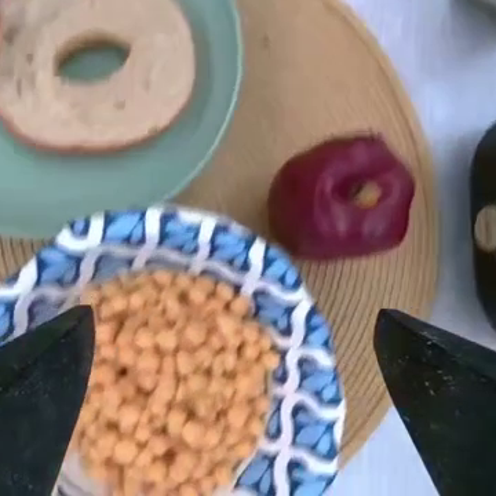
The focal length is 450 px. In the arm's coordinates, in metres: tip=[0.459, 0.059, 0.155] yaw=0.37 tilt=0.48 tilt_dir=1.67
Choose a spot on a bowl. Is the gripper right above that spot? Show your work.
Bowl: pixel (167, 236)
Spot straight below the gripper: (184, 310)
Error right in the image: about -0.010 m
Error up in the image: about 0.036 m
Image right, in the arm's axes = (cos(yaw), sin(yaw)) = (cos(0.37), sin(0.37)) = (0.932, 0.362)
Image up, in the arm's axes = (-sin(yaw), cos(yaw)) = (-0.362, 0.932)
Move = error right * image right + error up * image up = -0.010 * (0.932, 0.362) + 0.036 * (-0.362, 0.932) = (-0.022, 0.030) m
Goal = tip + move = (0.459, 0.059) + (-0.022, 0.030) = (0.437, 0.089) m
Length of the move = sqrt((-0.022)^2 + 0.030^2) = 0.037 m
Lined up (within 0.02 m)? 0.037 >= 0.02, so no
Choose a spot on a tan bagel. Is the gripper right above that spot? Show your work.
Tan bagel: pixel (66, 116)
Spot straight below the gripper: (184, 310)
Error right in the image: about -0.061 m
Error up in the image: about 0.098 m
Image right, in the arm's axes = (cos(yaw), sin(yaw)) = (cos(0.37), sin(0.37)) = (0.932, 0.362)
Image up, in the arm's axes = (-sin(yaw), cos(yaw)) = (-0.362, 0.932)
Move = error right * image right + error up * image up = -0.061 * (0.932, 0.362) + 0.098 * (-0.362, 0.932) = (-0.092, 0.069) m
Goal = tip + move = (0.459, 0.059) + (-0.092, 0.069) = (0.367, 0.128) m
Length of the move = sqrt((-0.092)^2 + 0.069^2) = 0.115 m
Lined up (within 0.02 m)? 0.115 >= 0.02, so no
